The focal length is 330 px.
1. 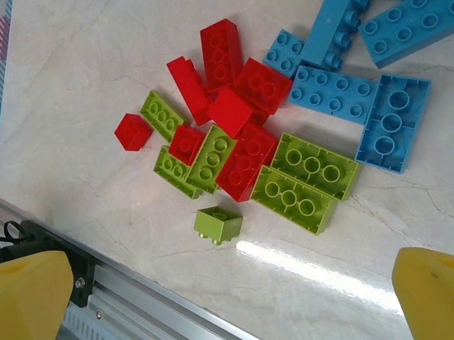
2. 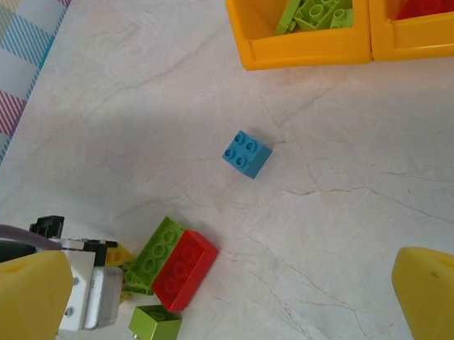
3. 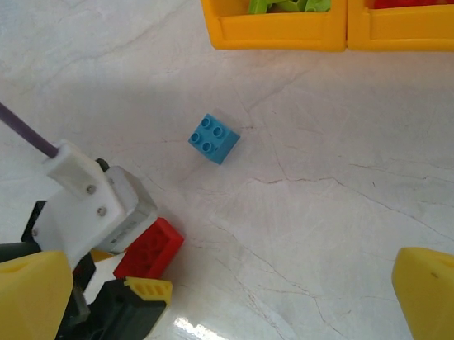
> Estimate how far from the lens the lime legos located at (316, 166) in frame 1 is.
It's about 25.8 centimetres away.
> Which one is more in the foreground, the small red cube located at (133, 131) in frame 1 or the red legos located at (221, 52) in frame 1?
It looks like the red legos is nearer.
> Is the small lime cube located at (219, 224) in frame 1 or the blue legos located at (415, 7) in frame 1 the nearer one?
The nearer one is the blue legos.
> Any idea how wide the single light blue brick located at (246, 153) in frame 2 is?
Maybe 3.6 centimetres.
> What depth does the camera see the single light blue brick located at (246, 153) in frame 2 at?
29.3 centimetres, roughly.
